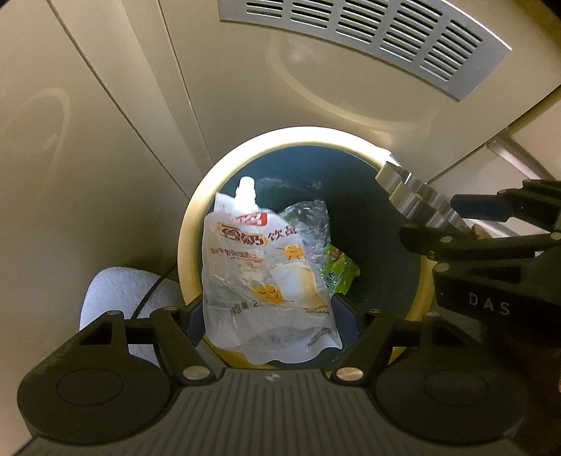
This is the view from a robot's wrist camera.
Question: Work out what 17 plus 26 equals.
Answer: 17 plus 26 equals 43.

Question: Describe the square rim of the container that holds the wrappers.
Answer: The container's rim is round, not square.

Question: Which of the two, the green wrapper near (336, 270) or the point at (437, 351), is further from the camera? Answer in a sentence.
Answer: The green wrapper near (336, 270) is the more distant one.

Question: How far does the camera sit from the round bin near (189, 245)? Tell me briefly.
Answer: 212 millimeters or so.

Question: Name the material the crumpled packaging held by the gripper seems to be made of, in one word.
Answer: Plastic

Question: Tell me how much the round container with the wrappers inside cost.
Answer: Can't tell from the photo.

